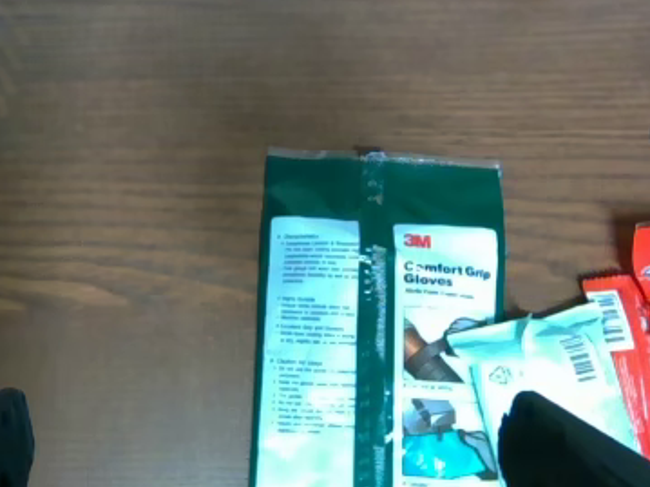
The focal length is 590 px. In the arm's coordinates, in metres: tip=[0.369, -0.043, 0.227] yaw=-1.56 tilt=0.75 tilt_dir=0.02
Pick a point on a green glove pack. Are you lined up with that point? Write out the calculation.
Green glove pack: at (375, 344)
Going straight down, the gripper lands at: (259, 401)
Offset right in the image ~ 0.062 m
Offset up in the image ~ 0.029 m
Image right, in the arm's axes = (cos(yaw), sin(yaw)) = (cos(-1.56), sin(-1.56)) = (0.011, -1.000)
Image up, in the arm's axes = (-sin(yaw), cos(yaw)) = (1.000, 0.011)
Move = offset right * image right + offset up * image up = 0.062 * (0.011, -1.000) + 0.029 * (1.000, 0.011) = (0.030, -0.062) m
Target = tip + move = (0.369, -0.043) + (0.030, -0.062) = (0.399, -0.105) m
Distance to move = sqrt(0.030**2 + (-0.062)**2) = 0.069 m
Lined up (within 0.02 m)? 0.069 >= 0.02, so no
